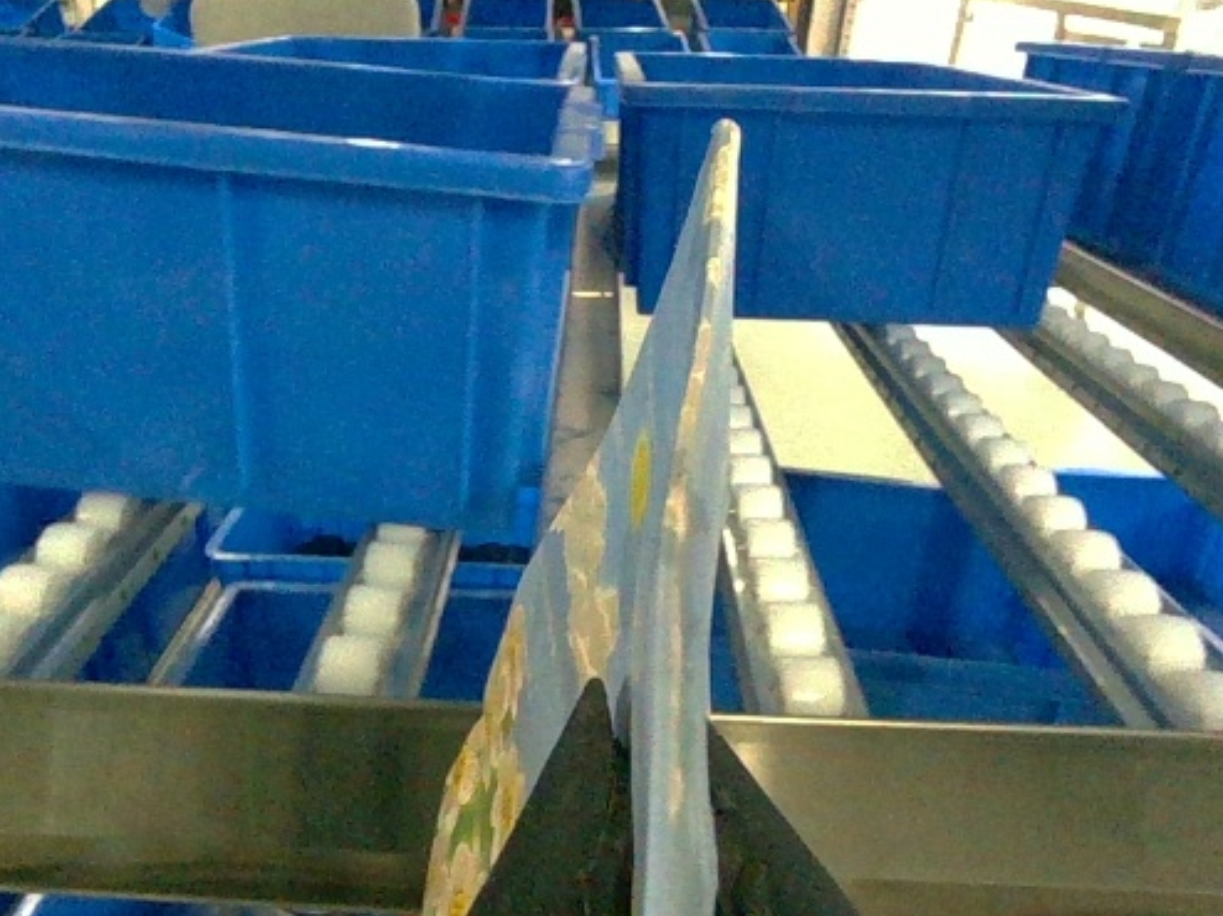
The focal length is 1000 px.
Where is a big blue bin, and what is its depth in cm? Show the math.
Pixel: (944, 233)
Edge pixels: (619, 181), (1072, 200)
Apparent size = sqrt((1072 - 619)**2 + (200 - 181)**2) = 453 px
Real size ~ 33.3 cm
Depth = focal length * real size / apparent size = 1000 * 33.3 / 453 = 73.5 cm
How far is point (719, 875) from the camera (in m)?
0.073
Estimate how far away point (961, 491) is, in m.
0.580
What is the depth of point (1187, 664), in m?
0.402
